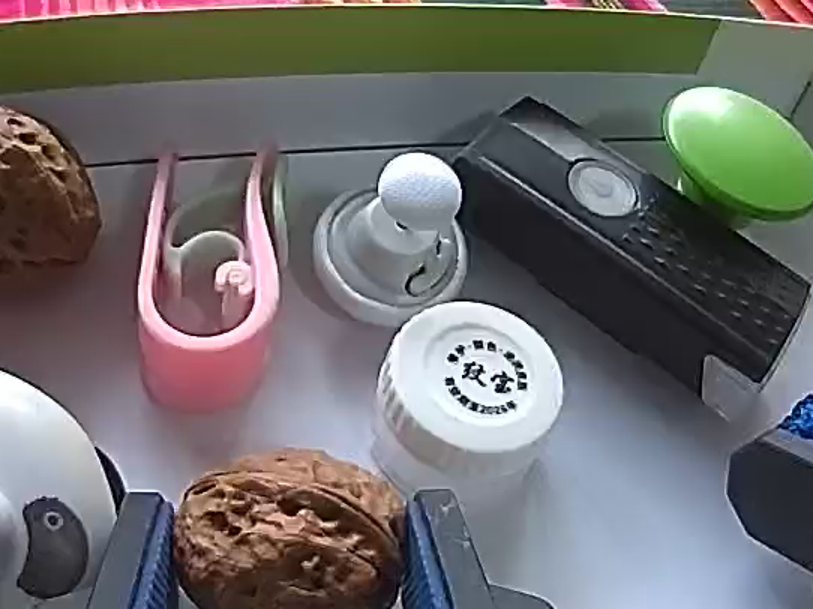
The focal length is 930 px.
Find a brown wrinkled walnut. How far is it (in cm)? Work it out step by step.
Location: (287, 563)
Endpoints: (173, 549), (402, 549)
Size in pixels = 402 − 173 = 229 px
True size ≈ 2.8 cm
Depth = focal length × true size / size in pixels = 930 × 2.8 / 229 = 11.4 cm
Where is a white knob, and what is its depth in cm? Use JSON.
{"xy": [393, 225], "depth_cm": 14.4}
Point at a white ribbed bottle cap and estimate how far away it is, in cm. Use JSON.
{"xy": [465, 392], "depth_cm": 12.8}
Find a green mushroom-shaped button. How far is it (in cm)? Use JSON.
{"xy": [740, 152], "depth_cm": 15.0}
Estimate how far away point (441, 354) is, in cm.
13.1
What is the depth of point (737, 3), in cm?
24.5
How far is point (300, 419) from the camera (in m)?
0.144
